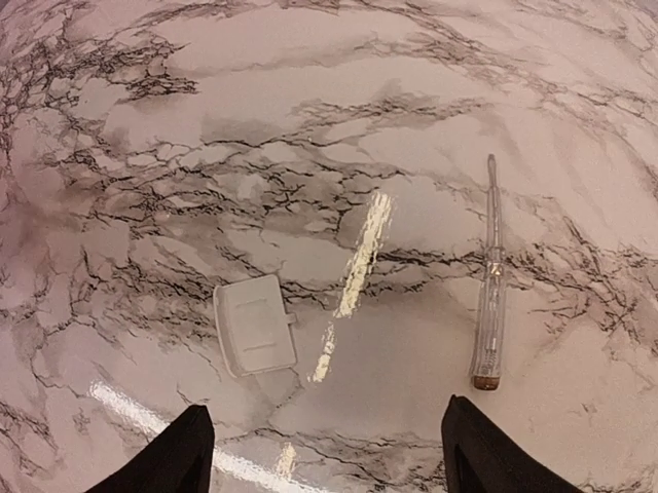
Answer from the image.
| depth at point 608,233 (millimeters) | 174 |
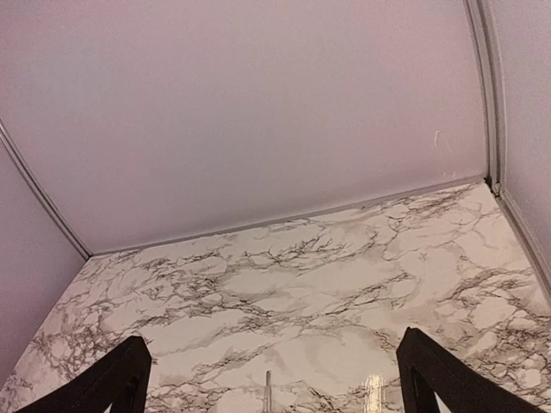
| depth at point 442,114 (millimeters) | 431 |
